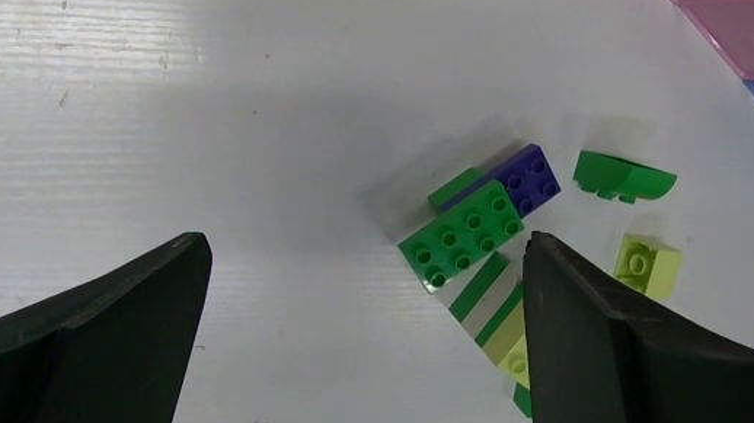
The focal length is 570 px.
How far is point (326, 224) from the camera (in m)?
0.319
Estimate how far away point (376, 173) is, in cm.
31.9
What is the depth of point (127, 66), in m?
0.273
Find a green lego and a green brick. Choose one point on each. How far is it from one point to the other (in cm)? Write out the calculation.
Green lego: at (482, 223), depth ≈ 29.6 cm
Green brick: at (466, 179), depth ≈ 32.5 cm
Gap in the image plane ≈ 2.3 cm
Depth gap = 32.5 - 29.6 = 2.9 cm
Straight-line distance = √(gap in the image plane² + depth gap²) = √(2.3² + 2.9²) = 3.7 cm
